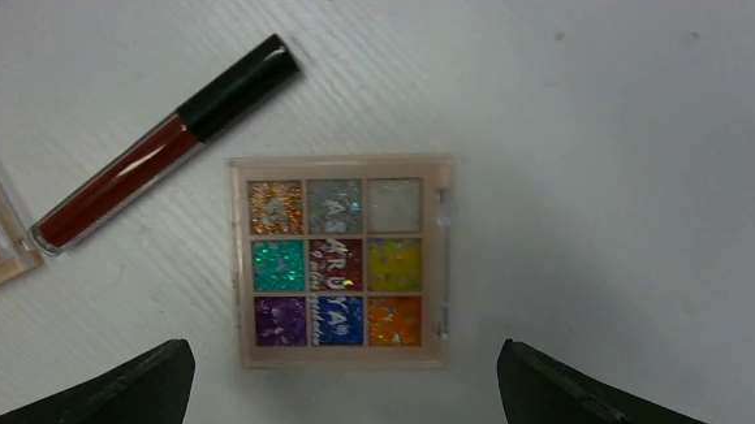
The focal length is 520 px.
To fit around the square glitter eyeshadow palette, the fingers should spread 7.0 centimetres.
